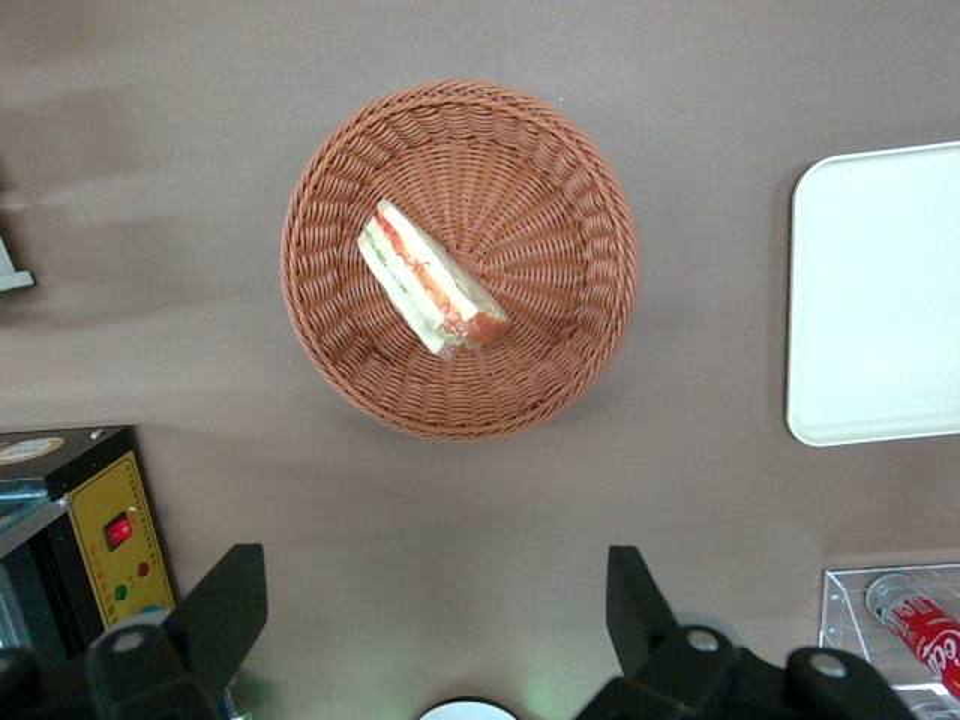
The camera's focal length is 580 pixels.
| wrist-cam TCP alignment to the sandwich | left by 2.9 centimetres, up by 7.2 centimetres |
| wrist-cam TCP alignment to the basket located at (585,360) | right by 10.1 centimetres, up by 0.2 centimetres |
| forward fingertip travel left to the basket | 33.9 centimetres |
